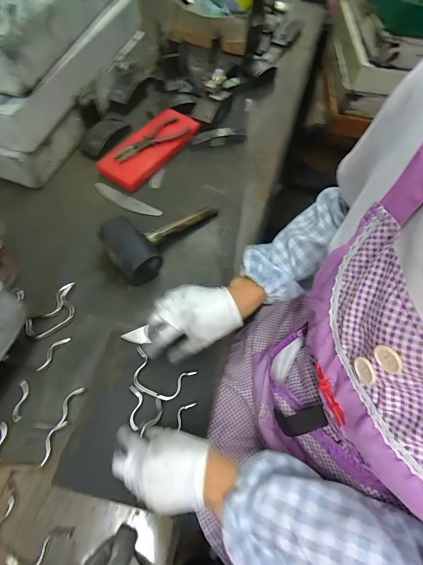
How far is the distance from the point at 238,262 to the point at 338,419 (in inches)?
13.49

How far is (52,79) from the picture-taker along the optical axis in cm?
55.3

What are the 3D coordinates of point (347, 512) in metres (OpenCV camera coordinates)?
(0.124, 0.207, 0.307)

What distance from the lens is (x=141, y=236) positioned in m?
0.533

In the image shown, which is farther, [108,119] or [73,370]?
[108,119]

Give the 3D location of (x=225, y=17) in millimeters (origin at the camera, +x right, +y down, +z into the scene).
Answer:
(42, -797, 872)

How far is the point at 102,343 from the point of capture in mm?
504

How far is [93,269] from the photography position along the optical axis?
0.572 metres

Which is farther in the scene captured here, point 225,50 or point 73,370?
point 225,50

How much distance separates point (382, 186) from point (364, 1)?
1.348 meters

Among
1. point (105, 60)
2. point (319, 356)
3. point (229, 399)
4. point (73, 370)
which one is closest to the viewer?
point (319, 356)

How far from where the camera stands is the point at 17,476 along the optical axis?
42.3 centimetres

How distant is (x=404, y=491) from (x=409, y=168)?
0.232m

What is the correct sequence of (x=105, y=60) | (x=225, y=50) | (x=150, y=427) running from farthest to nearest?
1. (x=225, y=50)
2. (x=105, y=60)
3. (x=150, y=427)

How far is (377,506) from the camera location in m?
0.350

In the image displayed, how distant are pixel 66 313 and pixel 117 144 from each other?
40.6 centimetres

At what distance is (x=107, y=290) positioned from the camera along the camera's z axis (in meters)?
0.555

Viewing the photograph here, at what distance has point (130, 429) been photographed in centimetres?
42.0

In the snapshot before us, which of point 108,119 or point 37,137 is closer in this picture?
point 37,137

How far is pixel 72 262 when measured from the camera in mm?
570

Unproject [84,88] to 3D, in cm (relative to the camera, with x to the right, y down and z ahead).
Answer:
(-27.8, -42.4, 64.2)

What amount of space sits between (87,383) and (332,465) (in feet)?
1.136

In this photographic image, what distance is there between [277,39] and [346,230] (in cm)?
101.8
